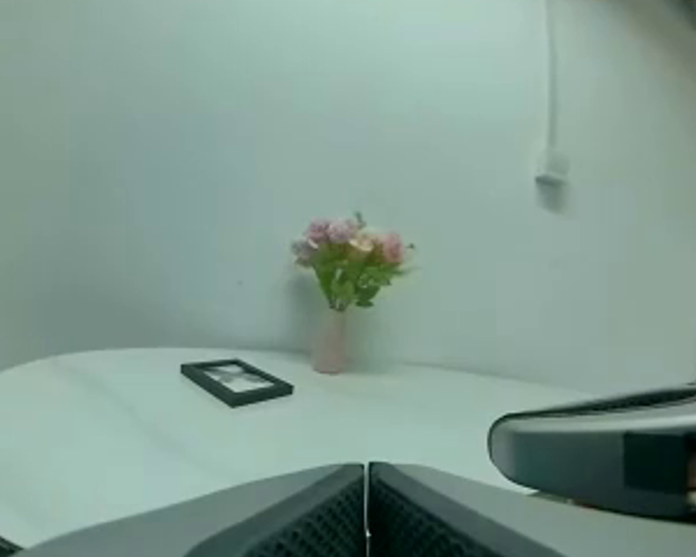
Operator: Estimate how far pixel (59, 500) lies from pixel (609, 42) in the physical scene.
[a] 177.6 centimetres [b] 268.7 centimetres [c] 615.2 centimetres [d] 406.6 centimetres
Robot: a
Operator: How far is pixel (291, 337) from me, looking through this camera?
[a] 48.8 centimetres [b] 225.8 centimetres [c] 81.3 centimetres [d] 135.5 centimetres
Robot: c
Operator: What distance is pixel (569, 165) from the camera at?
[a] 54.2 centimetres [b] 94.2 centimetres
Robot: b
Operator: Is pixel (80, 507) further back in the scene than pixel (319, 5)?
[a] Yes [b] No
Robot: b
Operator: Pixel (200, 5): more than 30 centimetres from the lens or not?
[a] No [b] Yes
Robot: b
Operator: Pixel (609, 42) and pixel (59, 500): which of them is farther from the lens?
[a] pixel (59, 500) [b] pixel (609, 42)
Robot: b
